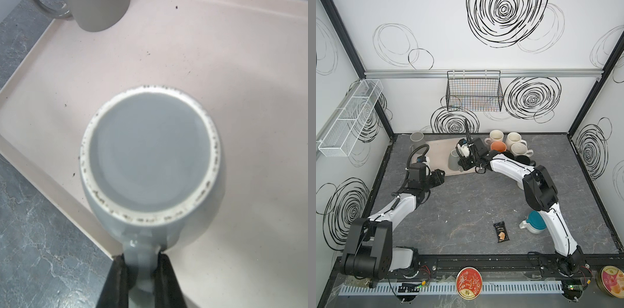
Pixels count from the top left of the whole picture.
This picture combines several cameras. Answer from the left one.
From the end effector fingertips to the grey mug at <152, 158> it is 5.3 centimetres.
